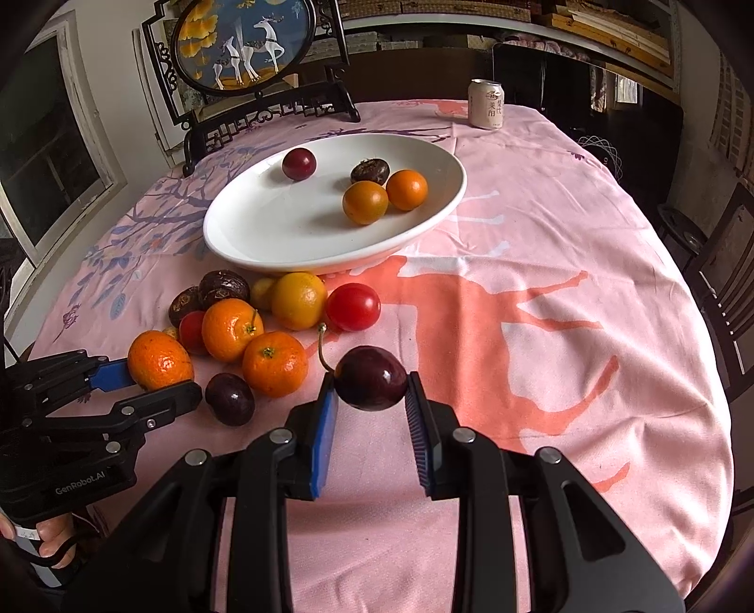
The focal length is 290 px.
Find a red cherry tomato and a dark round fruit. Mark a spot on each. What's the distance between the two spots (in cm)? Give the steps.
Red cherry tomato: at (352, 307), depth ≈ 16.7 cm
Dark round fruit: at (229, 396), depth ≈ 13.6 cm
Gap across the image ≈ 8.0 cm
Depth gap = 16.7 - 13.6 = 3.1 cm
Total distance = √(gap across the image² + depth gap²) = √(8.0² + 3.1²) = 8.6 cm
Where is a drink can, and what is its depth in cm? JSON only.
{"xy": [485, 94], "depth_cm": 36.0}
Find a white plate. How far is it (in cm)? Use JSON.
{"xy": [273, 224], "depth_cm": 26.4}
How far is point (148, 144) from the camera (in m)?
0.958
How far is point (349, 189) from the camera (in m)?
0.225
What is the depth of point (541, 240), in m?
0.210
